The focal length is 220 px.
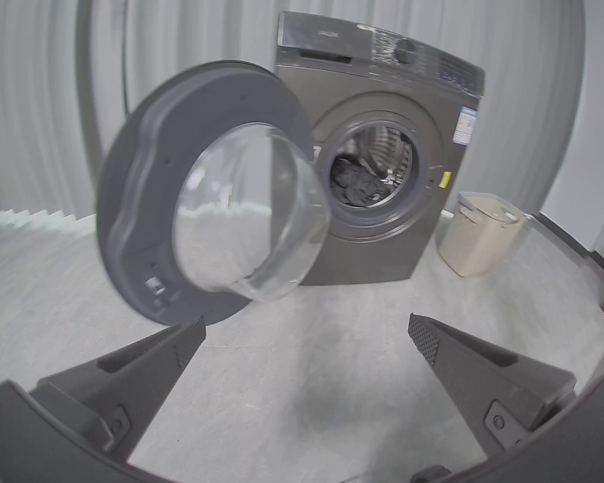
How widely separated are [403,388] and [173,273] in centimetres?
68.0

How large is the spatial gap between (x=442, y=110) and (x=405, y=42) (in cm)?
20.9

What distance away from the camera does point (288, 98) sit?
303 mm

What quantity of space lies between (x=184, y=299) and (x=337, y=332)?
0.55 m

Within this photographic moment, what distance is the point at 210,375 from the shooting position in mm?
543

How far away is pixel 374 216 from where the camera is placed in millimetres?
680

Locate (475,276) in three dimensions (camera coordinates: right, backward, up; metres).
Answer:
(0.895, -0.944, -0.211)

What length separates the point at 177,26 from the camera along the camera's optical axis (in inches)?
21.53

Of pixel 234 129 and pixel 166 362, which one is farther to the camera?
pixel 234 129

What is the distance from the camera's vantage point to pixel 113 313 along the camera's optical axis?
61.3cm

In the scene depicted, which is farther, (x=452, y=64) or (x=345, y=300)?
(x=345, y=300)

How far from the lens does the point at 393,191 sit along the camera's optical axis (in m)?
0.69

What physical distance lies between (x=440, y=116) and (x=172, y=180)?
25.13 inches

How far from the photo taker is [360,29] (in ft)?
1.07

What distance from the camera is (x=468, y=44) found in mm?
677

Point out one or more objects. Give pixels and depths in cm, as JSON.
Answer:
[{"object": "washing machine", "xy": [377, 258], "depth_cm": 77.2}, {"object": "clothes", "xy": [358, 184], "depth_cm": 70.5}, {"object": "door", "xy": [139, 174], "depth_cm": 17.5}, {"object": "laundry basket", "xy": [478, 237], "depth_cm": 80.0}]

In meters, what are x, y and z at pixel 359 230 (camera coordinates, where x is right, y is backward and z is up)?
(0.184, -0.683, 0.034)

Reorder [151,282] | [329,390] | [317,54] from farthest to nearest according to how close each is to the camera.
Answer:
[329,390] > [317,54] > [151,282]
